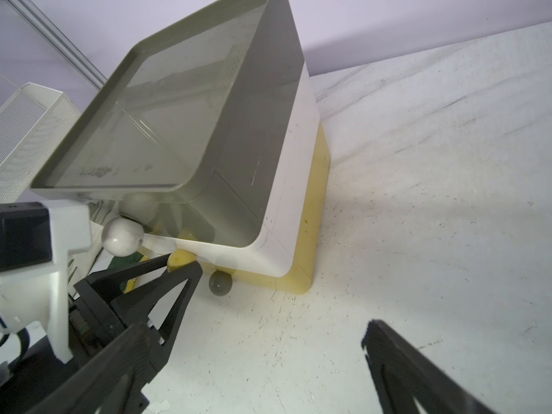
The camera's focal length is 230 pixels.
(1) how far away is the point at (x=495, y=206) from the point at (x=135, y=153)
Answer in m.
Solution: It comes to 0.331 m.
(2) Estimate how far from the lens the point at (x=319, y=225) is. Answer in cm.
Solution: Close to 30.7 cm.
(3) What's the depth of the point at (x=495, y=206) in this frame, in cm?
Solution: It's 25.2 cm away.
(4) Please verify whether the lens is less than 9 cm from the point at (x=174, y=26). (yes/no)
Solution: no
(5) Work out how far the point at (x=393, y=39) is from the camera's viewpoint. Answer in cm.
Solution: 40.4 cm or so.
